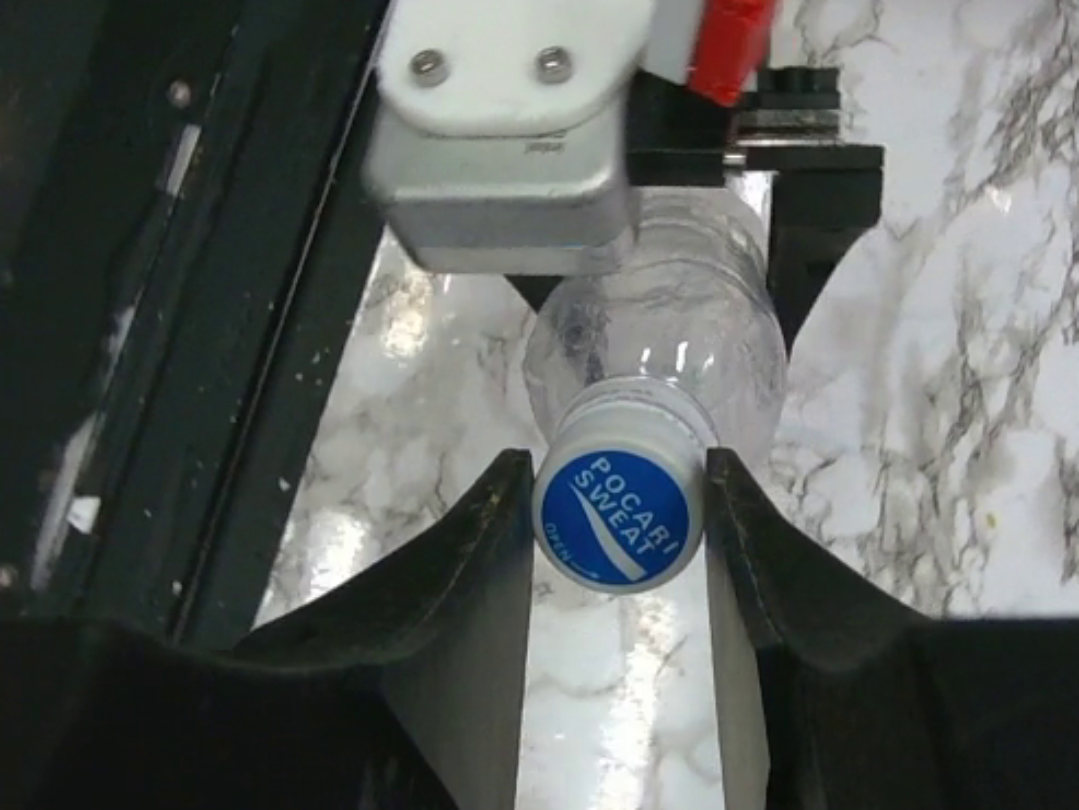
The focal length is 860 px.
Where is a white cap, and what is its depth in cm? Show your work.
Position in the image: (620, 478)
Edges: (609, 592), (631, 392)
Span in pixels = √((631 - 609)² + (592 - 392)²) = 201 px
True span ≈ 3.4 cm
Distance from the camera = focal length × true span / span in pixels = 860 × 3.4 / 201 = 14.5 cm
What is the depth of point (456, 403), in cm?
41.5
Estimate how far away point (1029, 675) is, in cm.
3.3
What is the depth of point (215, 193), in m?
0.417
